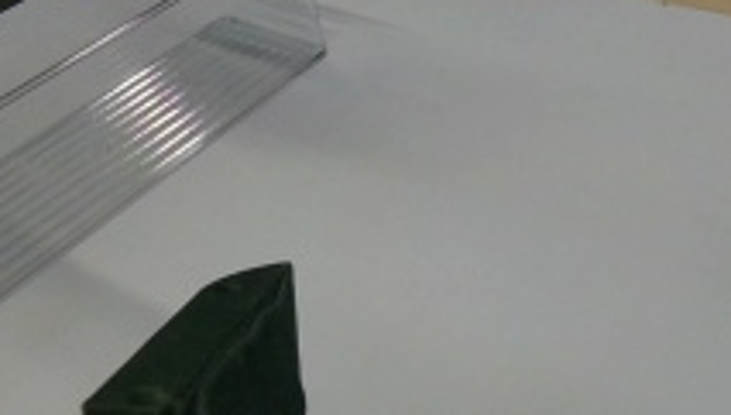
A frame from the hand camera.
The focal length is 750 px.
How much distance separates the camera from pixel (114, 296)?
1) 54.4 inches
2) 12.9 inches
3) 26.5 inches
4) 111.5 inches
2

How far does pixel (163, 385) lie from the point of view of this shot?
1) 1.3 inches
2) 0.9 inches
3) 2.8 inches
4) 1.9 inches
3

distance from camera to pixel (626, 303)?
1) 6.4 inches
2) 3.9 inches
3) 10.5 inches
3

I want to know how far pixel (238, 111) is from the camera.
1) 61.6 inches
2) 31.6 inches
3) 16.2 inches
3

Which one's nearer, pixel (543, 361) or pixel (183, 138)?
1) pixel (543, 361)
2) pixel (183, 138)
1

